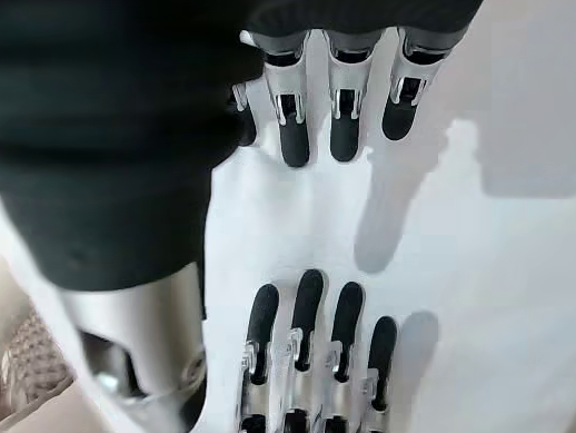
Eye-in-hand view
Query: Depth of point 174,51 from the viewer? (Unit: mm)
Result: 49 mm
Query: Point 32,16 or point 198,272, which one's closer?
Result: point 32,16
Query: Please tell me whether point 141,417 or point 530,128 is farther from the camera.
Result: point 530,128
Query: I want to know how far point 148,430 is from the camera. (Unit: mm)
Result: 84 mm
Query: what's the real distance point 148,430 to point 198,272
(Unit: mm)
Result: 44 mm
